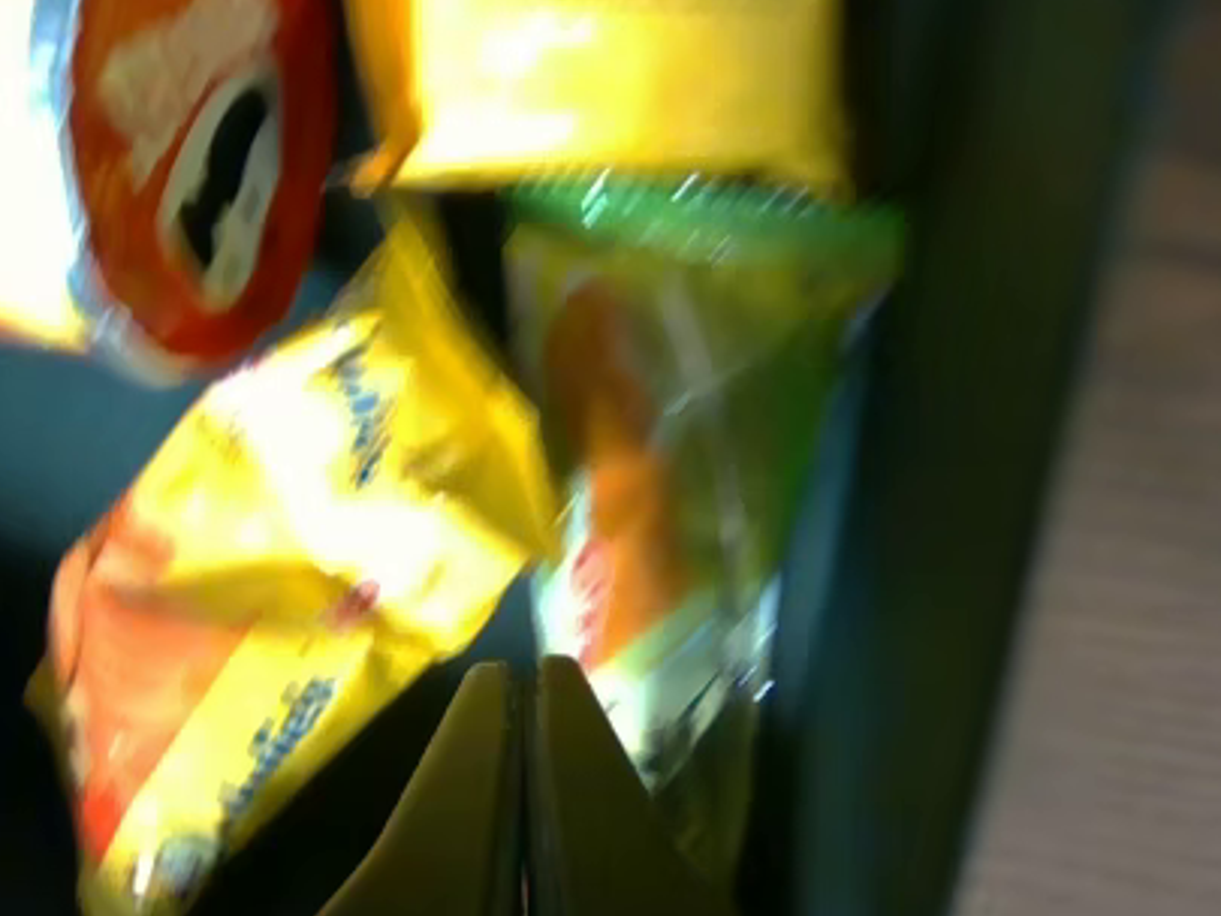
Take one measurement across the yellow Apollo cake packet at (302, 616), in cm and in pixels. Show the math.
True span ≈ 4.6 cm
Edges: (154, 458), (384, 704)
Apparent span = √((384 - 154)² + (704 - 458)²) = 337 px
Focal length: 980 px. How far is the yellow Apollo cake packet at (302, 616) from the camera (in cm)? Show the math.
Depth = focal length · true span / apparent span = 980 · 4.6 / 337 = 13.4 cm
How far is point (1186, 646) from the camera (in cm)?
15.1
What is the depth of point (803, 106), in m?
0.127
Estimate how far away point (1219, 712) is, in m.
0.151
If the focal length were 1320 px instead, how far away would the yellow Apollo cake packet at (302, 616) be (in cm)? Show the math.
Depth = focal length · true span / apparent span = 1320 · 4.6 / 337 = 18.0 cm
